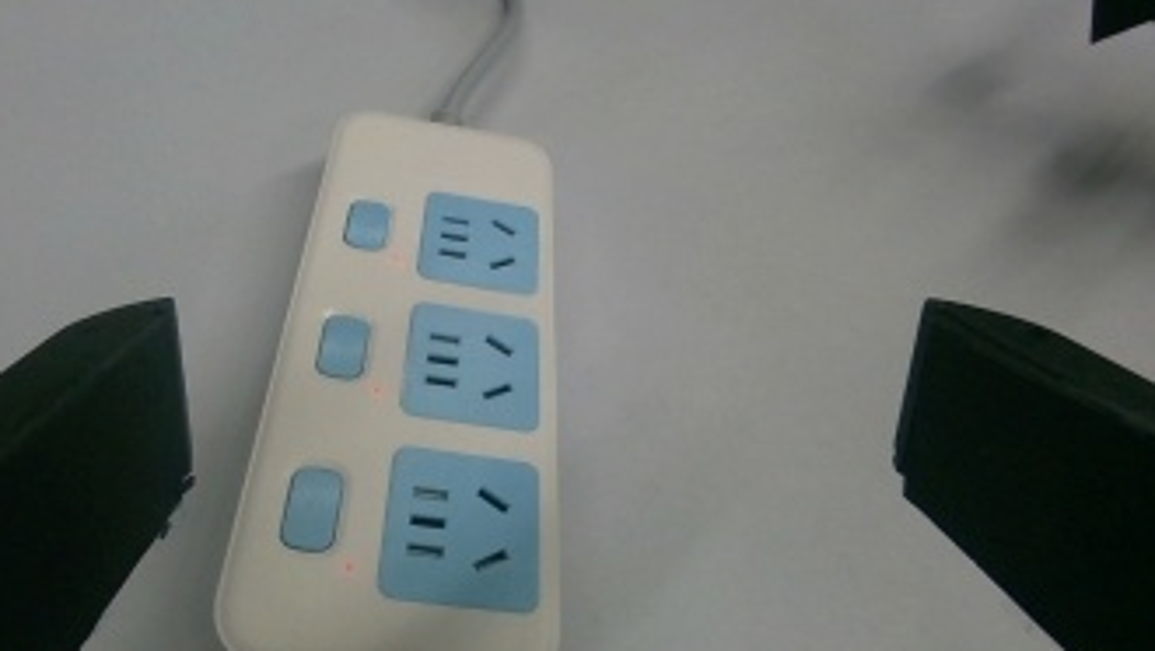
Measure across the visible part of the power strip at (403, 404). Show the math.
Real span ≈ 7.1 cm
Endpoints: (264, 404), (554, 404)
Apparent span = 554 − 264 = 290 px
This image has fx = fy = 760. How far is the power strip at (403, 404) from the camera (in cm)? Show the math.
Depth = focal length × real span / apparent span = 760 × 7.1 / 290 = 18.6 cm
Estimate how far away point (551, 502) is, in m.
0.175
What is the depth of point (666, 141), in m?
0.314
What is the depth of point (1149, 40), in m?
0.460
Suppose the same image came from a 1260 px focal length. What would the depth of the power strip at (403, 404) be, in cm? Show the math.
Depth = focal length × real span / apparent span = 1260 × 7.1 / 290 = 30.8 cm
